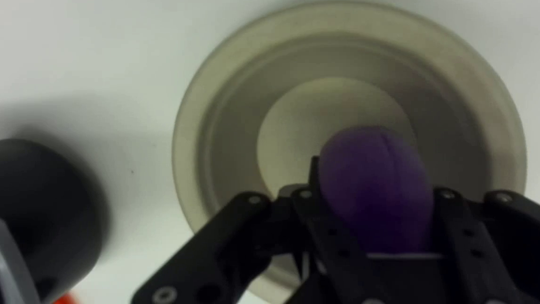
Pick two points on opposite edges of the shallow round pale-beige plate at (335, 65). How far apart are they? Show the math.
True size ≈ 14.0 cm
Edges: (175, 126), (505, 88)
Size in the image = √((505 - 175)² + (126 - 88)²) = 332 px
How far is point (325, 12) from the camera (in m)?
0.134
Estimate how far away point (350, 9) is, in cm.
13.2
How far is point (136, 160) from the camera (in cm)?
20.9
